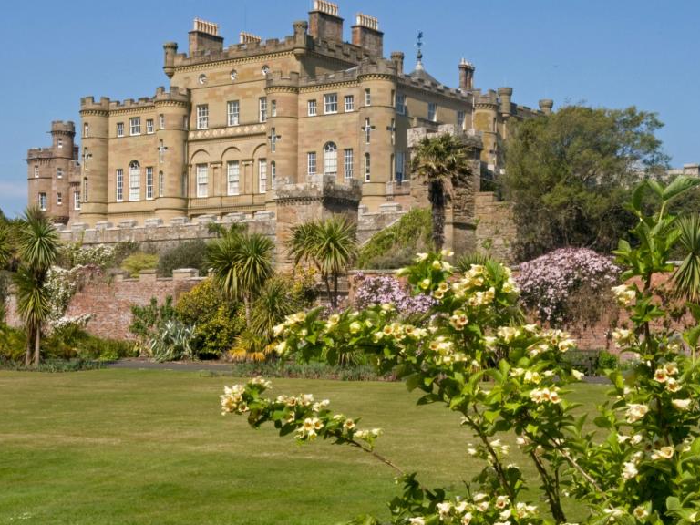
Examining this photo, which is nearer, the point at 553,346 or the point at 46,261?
the point at 553,346

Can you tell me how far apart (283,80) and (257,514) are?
59436 millimetres

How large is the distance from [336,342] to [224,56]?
7111 centimetres

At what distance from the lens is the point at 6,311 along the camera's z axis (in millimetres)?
49923

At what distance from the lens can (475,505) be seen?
681 centimetres

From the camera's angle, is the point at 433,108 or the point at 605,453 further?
the point at 433,108

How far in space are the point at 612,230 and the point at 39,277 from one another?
65.1ft

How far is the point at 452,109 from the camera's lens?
74026 millimetres

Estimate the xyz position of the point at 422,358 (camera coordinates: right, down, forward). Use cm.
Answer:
(44, 58, 701)

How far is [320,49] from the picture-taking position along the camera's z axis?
7298 centimetres

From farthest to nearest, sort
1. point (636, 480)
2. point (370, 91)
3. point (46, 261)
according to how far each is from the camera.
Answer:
point (370, 91) → point (46, 261) → point (636, 480)

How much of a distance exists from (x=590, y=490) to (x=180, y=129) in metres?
71.4

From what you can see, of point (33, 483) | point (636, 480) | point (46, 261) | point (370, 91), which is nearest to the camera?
point (636, 480)

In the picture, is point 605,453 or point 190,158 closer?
point 605,453

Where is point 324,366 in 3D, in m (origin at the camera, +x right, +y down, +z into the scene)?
(-0.70, 2.91, 32.27)

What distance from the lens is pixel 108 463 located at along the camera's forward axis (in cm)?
1525

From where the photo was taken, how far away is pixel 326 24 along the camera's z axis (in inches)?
2947

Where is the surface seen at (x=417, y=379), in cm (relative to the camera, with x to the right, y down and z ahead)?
(41, 71, 699)

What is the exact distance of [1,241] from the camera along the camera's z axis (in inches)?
1543

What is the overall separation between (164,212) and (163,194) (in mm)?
1534

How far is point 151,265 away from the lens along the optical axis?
183ft

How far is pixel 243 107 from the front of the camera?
75.4 m

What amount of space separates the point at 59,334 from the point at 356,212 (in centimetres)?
1256
